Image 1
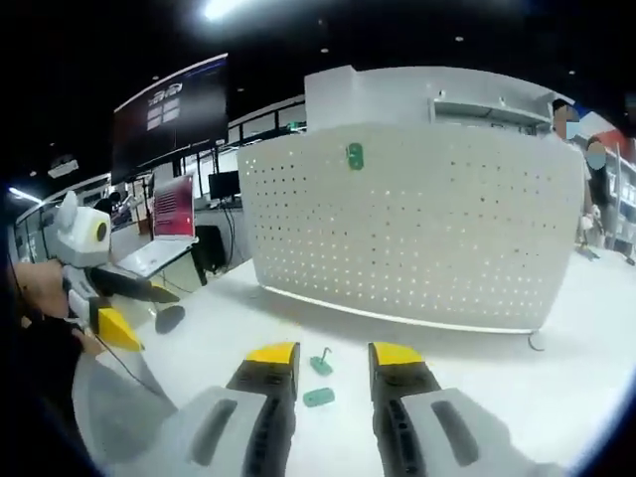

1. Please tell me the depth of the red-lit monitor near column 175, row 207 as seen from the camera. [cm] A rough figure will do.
64 centimeters
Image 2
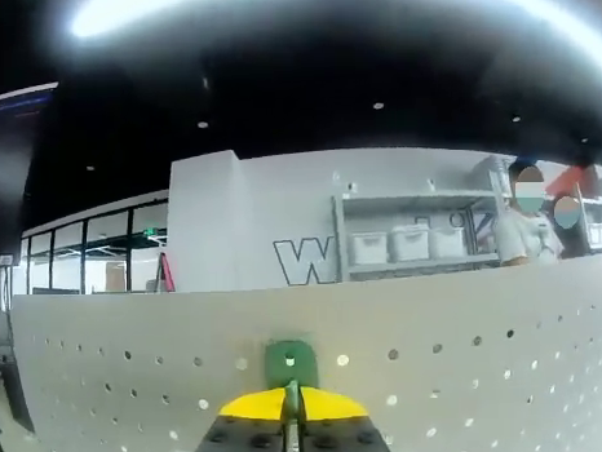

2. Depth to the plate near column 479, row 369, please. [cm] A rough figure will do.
11 centimeters
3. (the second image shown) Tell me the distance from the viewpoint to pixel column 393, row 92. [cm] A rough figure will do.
224 centimeters
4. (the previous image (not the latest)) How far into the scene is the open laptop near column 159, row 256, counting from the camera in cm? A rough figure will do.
54 centimeters
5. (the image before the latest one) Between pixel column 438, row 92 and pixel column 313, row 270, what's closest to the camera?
pixel column 313, row 270
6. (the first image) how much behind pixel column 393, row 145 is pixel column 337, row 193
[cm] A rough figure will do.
7 centimeters
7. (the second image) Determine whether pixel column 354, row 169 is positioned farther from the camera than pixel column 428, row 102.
yes
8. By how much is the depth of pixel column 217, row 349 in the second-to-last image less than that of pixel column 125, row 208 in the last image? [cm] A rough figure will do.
323 centimeters
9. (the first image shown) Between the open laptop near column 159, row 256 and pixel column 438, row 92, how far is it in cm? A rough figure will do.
258 centimeters
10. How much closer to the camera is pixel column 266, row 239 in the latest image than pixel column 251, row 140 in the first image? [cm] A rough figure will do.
135 centimeters
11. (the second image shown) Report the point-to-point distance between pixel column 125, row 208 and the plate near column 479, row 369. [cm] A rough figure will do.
443 centimeters
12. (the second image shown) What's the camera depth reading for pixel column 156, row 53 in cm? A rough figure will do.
160 centimeters
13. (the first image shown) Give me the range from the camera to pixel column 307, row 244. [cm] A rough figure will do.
43 centimeters
